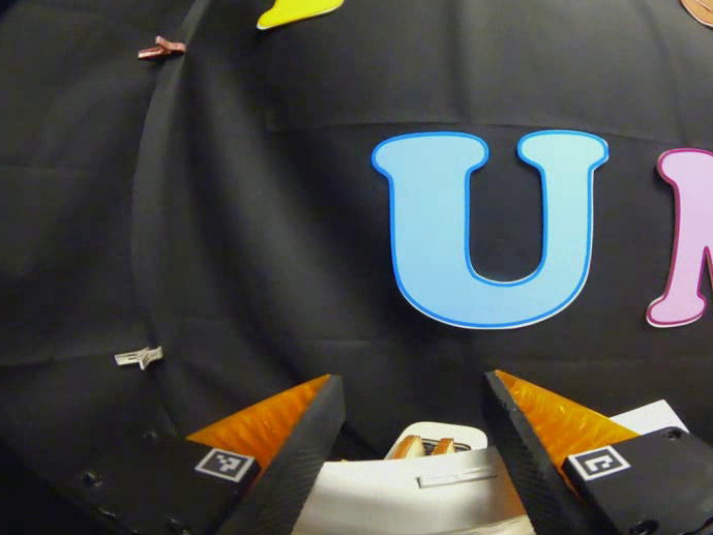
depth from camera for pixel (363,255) 18.4 inches, roughly.
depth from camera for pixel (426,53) 15.5 inches, roughly.
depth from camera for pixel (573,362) 14.7 inches, roughly.
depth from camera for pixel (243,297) 21.5 inches, roughly.
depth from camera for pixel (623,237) 13.1 inches, roughly.
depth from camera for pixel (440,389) 17.8 inches, roughly.
